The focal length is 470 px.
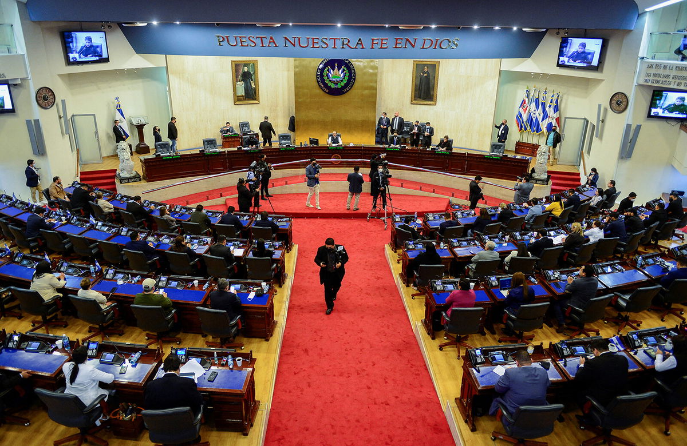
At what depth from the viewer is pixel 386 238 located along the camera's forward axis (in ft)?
40.9

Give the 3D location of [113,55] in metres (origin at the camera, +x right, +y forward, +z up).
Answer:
(-7.83, 15.95, 5.71)

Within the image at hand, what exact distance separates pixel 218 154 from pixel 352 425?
12.3m

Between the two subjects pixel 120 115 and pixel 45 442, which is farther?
pixel 120 115

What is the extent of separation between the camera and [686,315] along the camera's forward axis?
866 cm

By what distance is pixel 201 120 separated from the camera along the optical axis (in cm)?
1923

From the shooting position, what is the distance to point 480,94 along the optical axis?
19.1 m

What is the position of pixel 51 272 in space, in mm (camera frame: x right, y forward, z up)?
(-4854, 7801, -822)

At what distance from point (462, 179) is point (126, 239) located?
1122 cm

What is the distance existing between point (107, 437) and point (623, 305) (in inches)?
316

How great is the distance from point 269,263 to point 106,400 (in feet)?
12.5

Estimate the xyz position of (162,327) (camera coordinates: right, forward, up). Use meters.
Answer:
(-2.78, 7.21, -1.60)

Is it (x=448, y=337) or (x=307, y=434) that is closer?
(x=307, y=434)

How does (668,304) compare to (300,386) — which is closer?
(300,386)

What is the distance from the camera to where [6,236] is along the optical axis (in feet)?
35.8

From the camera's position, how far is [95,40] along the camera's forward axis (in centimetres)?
1523

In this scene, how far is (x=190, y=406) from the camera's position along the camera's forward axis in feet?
17.1

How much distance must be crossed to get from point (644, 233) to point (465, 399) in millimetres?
7310

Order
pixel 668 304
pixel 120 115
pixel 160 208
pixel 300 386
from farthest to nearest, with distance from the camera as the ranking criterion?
pixel 120 115
pixel 160 208
pixel 668 304
pixel 300 386

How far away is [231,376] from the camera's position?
230 inches

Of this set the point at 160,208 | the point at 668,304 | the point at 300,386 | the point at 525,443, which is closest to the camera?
the point at 525,443

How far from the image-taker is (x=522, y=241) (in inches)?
399

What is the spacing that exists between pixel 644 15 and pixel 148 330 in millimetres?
15030
